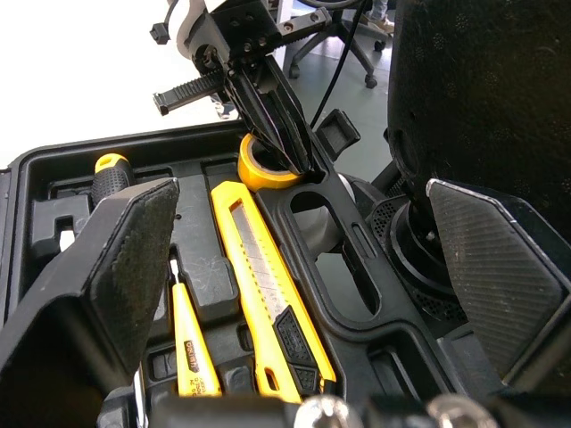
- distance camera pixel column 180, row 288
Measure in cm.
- Pixel column 180, row 288 sits about 18.1 centimeters away.
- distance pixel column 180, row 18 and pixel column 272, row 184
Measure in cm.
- I'd say 11.9 centimeters.
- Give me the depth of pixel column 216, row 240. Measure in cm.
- It's about 20.2 centimeters away.
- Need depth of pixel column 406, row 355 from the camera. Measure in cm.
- I'd say 16.9 centimeters.
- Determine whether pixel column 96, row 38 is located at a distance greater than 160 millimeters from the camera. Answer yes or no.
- Yes
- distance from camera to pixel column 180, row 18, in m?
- Its depth is about 0.218 meters.
